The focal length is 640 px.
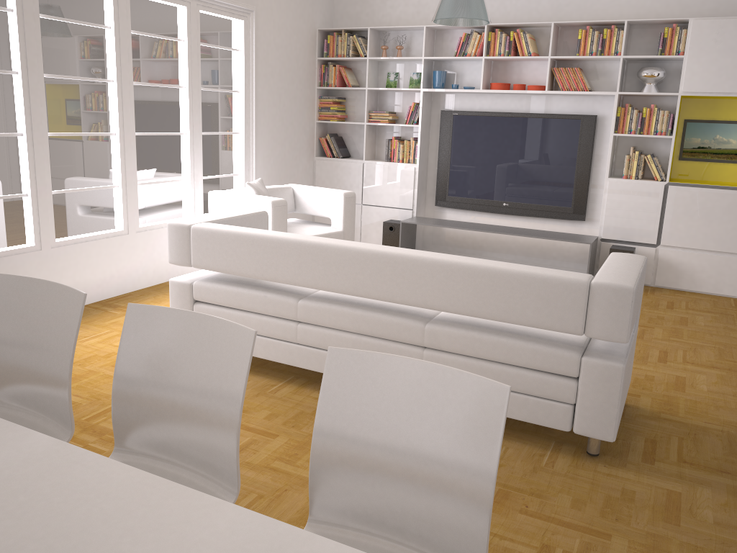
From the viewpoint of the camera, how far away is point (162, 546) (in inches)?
46.0

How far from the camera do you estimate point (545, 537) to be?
2384 millimetres

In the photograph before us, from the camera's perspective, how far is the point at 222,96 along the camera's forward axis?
612cm

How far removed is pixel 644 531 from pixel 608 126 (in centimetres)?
484

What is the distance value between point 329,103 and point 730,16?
4160 millimetres

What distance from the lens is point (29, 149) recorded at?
14.3ft

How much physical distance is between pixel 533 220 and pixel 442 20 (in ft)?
8.62

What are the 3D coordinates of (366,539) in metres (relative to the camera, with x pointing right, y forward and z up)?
(0.00, 1.61, -0.70)

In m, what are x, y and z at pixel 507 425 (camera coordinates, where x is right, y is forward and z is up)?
(0.71, 3.26, -0.83)

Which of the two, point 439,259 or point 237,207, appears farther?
point 237,207

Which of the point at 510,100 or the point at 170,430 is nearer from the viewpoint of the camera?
the point at 170,430

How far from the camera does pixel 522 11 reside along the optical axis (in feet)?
21.9

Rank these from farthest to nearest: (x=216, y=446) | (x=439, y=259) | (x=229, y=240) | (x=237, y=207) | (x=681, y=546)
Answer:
(x=237, y=207)
(x=229, y=240)
(x=439, y=259)
(x=681, y=546)
(x=216, y=446)

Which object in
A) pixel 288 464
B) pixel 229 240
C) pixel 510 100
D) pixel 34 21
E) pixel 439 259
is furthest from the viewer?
pixel 510 100

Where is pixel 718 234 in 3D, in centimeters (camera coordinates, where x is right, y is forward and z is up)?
(323, 589, 27)

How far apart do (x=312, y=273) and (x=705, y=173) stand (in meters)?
4.54

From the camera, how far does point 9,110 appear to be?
4.25 m

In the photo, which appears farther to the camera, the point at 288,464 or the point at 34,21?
the point at 34,21

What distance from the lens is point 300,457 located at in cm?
287

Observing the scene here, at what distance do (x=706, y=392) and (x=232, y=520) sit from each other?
11.1 feet

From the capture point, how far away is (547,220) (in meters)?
6.86

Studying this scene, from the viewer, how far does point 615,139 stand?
6322 millimetres

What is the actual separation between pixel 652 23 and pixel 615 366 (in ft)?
14.8
